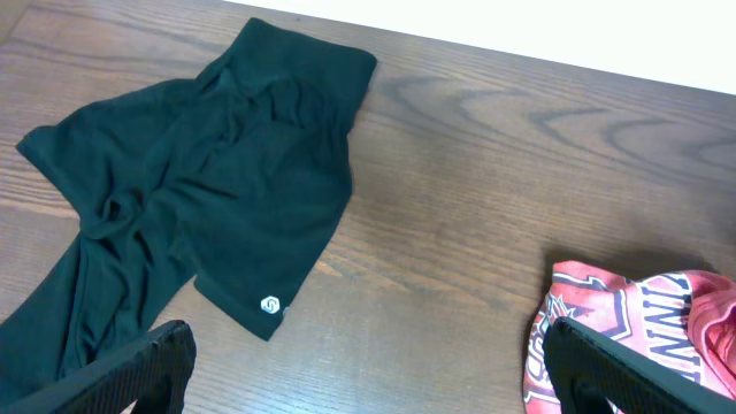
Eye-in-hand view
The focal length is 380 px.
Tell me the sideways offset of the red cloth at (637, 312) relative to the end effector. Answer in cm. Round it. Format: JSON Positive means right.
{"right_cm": 24}
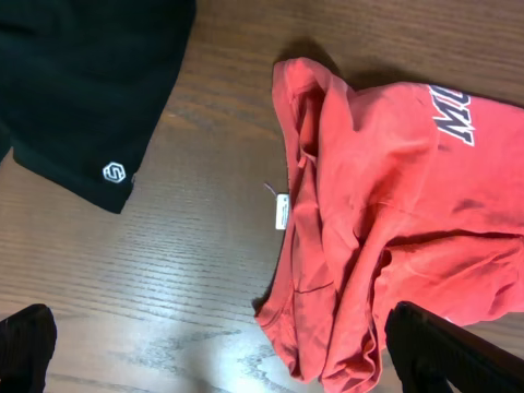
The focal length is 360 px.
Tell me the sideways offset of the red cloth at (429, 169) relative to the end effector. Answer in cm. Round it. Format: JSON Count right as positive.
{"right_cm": 18}
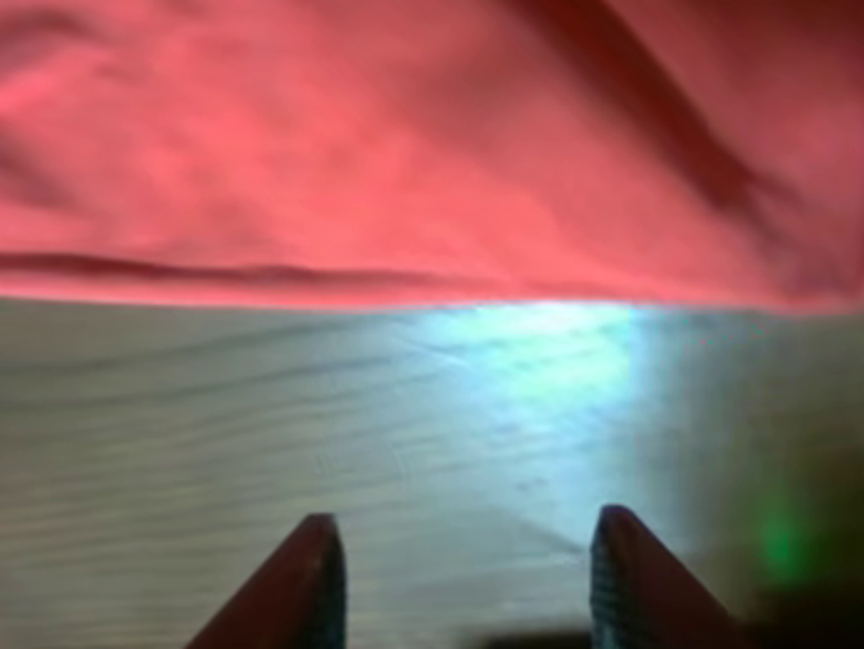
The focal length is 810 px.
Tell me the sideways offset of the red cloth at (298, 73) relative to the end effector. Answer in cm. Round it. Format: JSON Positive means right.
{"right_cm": -3}
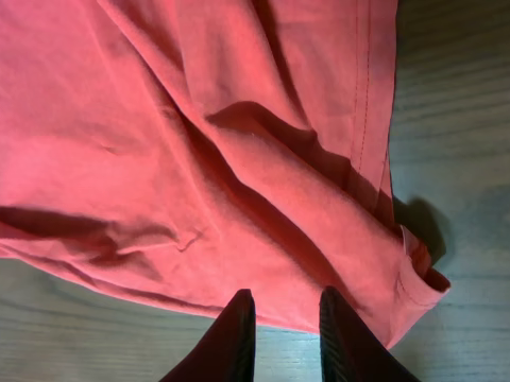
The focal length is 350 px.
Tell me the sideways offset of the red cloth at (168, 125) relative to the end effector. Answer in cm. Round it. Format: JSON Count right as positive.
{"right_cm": -7}
